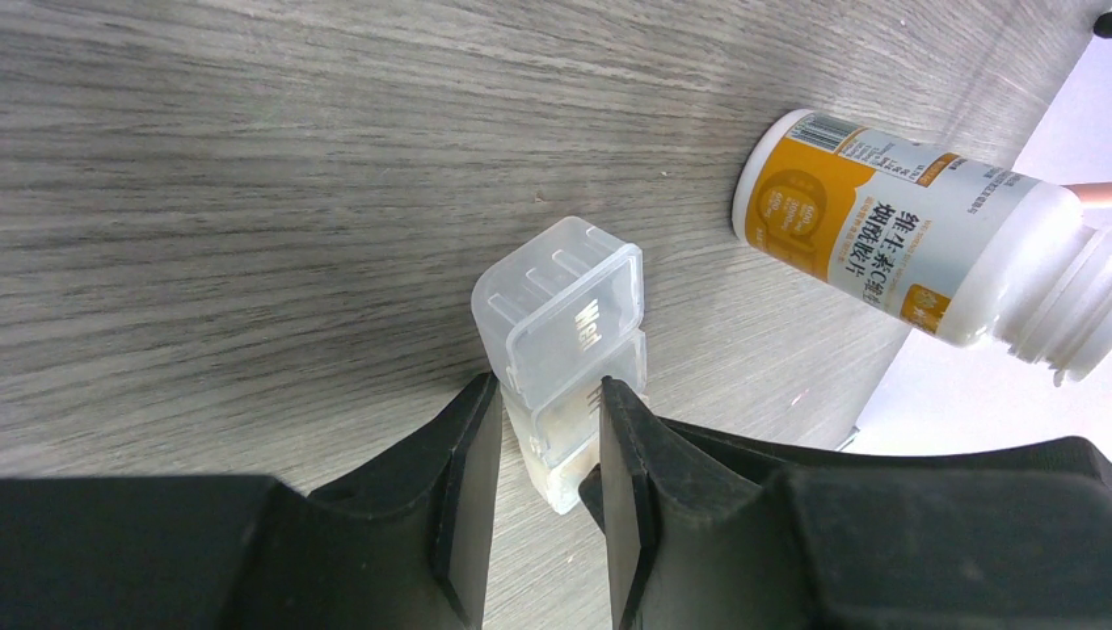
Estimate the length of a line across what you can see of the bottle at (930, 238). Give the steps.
Actual size ≈ 4.8 cm
Endpoints: (910, 323), (952, 154)
Apparent size = sqrt((952 - 910)^2 + (323 - 154)^2) = 174 px
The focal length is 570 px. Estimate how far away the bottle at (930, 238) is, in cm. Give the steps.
Depth = focal length * actual size / apparent size = 570 * 4.8 / 174 = 15.7 cm
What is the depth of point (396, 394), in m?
0.132
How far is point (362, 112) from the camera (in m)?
0.094
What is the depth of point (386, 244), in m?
0.110
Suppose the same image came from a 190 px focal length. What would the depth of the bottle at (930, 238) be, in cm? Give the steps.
Depth = focal length * actual size / apparent size = 190 * 4.8 / 174 = 5.2 cm
